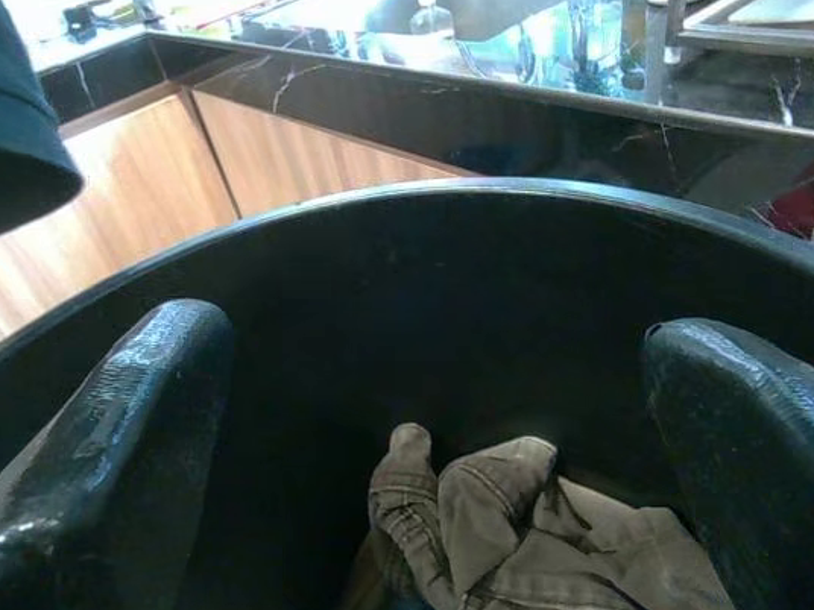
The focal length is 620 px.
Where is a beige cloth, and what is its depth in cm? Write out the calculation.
Location: (517, 551)
Edge pixels: (374, 531), (685, 531)
Size in pixels = 685 - 374 = 311 px
Physical size ≈ 13.7 cm
Depth = focal length × physical size / size in pixels = 620 × 13.7 / 311 = 27.3 cm
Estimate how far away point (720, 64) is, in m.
0.47
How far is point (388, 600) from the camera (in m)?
0.30
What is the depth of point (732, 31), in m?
0.46
